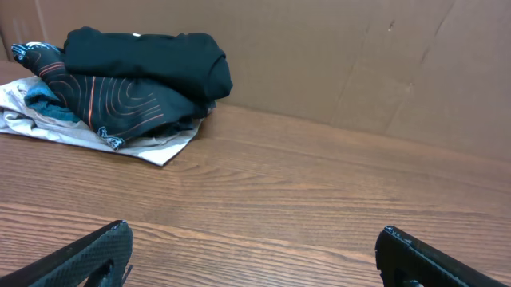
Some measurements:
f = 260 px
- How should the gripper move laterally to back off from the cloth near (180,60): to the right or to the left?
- right
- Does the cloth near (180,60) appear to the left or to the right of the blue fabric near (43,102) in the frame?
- right
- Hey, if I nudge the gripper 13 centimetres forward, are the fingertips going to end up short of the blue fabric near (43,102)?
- yes
